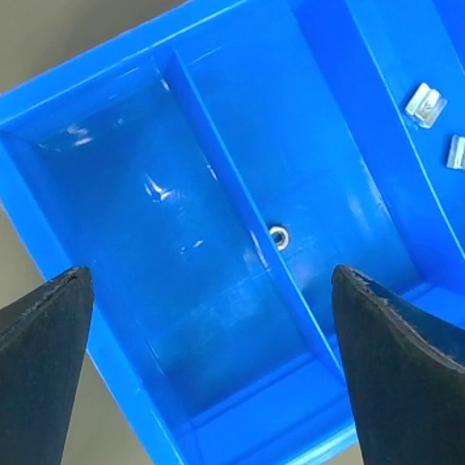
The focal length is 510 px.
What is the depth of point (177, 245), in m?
0.288
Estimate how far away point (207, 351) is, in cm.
29.4
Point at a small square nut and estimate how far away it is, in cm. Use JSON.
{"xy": [426, 106], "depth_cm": 30.0}
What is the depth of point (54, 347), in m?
0.115
